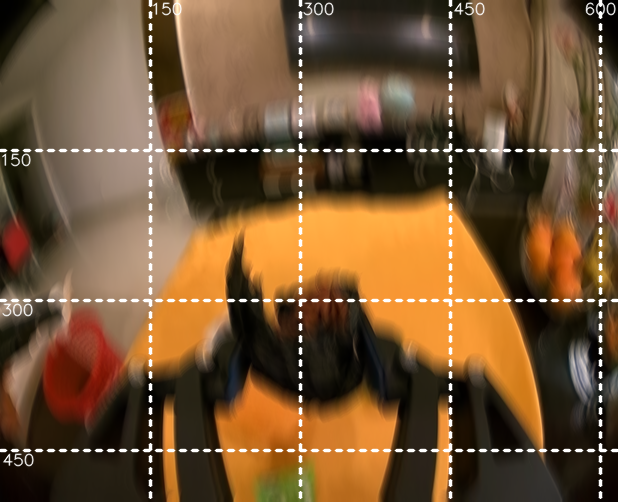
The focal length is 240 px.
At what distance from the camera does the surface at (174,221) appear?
144.4 centimeters
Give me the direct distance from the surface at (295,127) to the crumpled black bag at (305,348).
119.9 centimeters
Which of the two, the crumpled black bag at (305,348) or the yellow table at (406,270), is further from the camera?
The yellow table
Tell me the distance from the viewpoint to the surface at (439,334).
23.6 centimeters
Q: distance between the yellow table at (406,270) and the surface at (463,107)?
159.9 centimeters
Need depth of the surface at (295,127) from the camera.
107.9 centimeters
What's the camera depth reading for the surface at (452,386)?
6.0 centimeters
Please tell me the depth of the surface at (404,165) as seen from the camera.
102.7 centimeters
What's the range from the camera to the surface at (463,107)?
113.4 centimeters
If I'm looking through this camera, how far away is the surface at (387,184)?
110.4 centimeters
